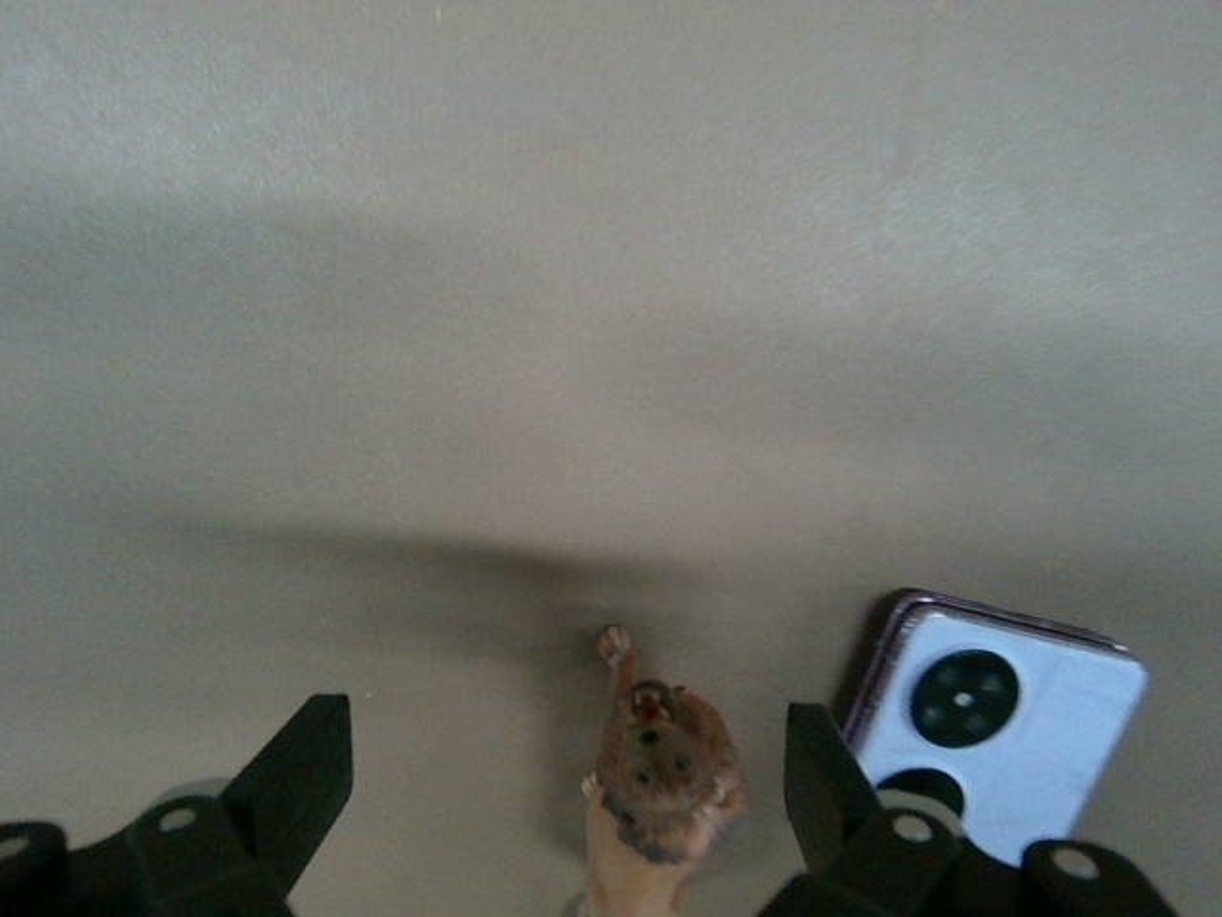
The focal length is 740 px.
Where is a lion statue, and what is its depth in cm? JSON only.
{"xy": [653, 791], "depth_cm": 15.2}
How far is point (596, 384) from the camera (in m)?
0.19
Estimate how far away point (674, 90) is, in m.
0.17
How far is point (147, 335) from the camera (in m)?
0.19
